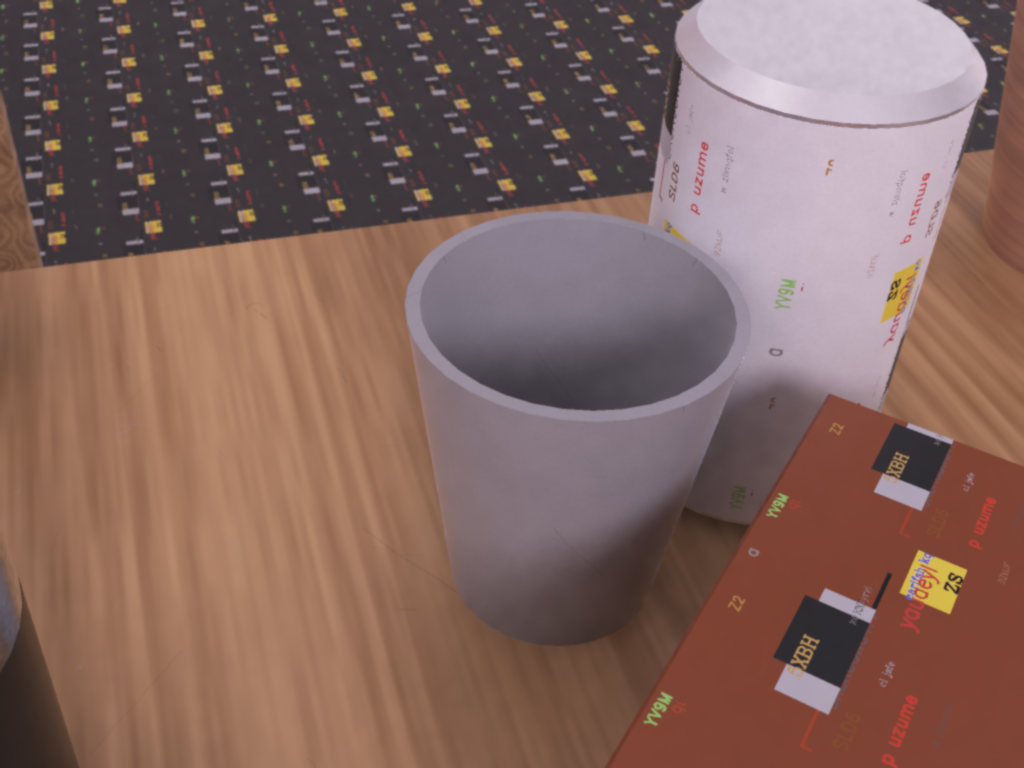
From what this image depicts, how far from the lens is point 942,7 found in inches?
112.35

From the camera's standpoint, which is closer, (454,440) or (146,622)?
(454,440)

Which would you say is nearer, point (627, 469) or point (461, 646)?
point (627, 469)

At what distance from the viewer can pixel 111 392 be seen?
1.148ft

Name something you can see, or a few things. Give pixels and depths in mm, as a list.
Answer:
- cup (553,477): 243 mm

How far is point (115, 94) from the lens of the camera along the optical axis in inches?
93.04

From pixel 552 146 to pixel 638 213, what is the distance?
1.896 meters

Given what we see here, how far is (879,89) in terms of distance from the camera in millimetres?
246

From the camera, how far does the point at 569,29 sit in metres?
2.673

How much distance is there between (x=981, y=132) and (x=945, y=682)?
241.7 cm

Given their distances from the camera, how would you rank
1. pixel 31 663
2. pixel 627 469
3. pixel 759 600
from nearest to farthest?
pixel 31 663 → pixel 759 600 → pixel 627 469

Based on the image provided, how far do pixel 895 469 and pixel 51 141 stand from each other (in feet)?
7.277

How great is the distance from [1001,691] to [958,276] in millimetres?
236

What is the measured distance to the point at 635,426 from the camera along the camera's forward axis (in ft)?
0.765

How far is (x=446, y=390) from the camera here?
24.1 centimetres

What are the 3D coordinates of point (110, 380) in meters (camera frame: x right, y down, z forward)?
(-0.114, -0.001, 0.354)

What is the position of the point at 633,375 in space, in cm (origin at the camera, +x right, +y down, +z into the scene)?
(2.9, -0.2, 29.7)

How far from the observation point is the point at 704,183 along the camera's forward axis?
0.874 ft
